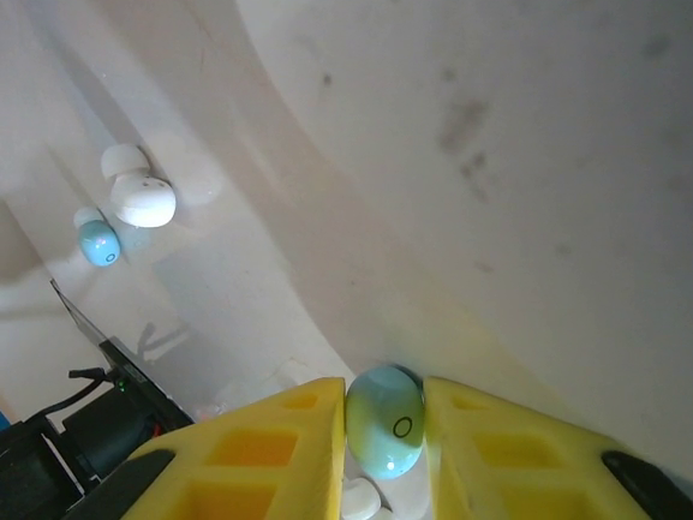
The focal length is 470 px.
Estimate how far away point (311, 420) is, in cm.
7.2
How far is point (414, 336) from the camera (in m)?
0.086
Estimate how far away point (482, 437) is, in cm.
6.9
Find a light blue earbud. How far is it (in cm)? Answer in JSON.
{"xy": [97, 238], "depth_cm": 20.9}
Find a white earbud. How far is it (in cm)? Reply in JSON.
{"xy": [142, 198], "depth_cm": 12.8}
